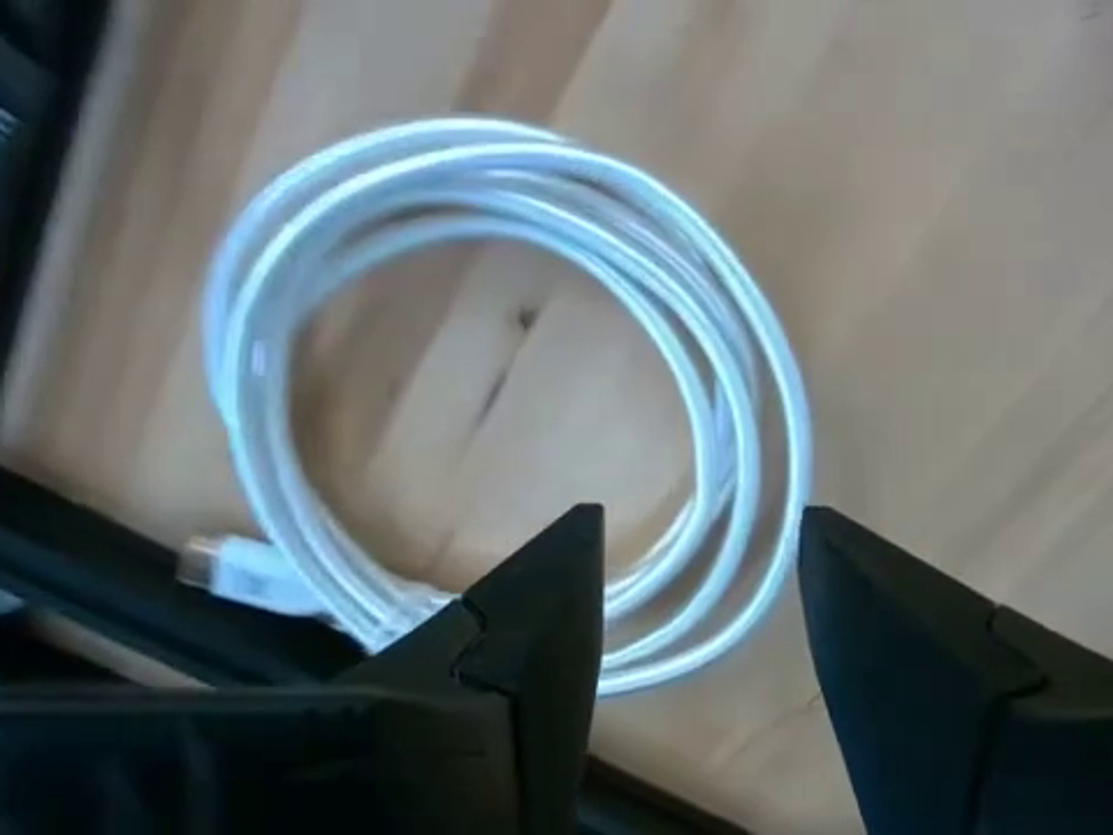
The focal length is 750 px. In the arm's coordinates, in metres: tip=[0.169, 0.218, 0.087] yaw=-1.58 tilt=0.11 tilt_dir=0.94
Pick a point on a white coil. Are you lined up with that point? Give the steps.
White coil: at (520, 397)
Spot straight below the gripper: (712, 412)
Offset right in the picture ≈ -0.051 m
Offset up in the picture ≈ 0.001 m
Picture right, in the arm's axes = (cos(yaw), sin(yaw)) = (cos(-1.58), sin(-1.58)) = (-0.009, -1.000)
Picture up, in the arm's axes = (-sin(yaw), cos(yaw)) = (1.000, -0.009)
Move = offset right × picture right + offset up × picture up = -0.051 × (-0.009, -1.000) + 0.001 × (1.000, -0.009) = (0.001, 0.051) m
Goal = tip + move = (0.169, 0.218) + (0.001, 0.051) = (0.170, 0.269) m
Length of the move = √(0.001² + 0.051²) = 0.051 m
Lined up (within 0.02 m)? 0.051 ≥ 0.02, so no
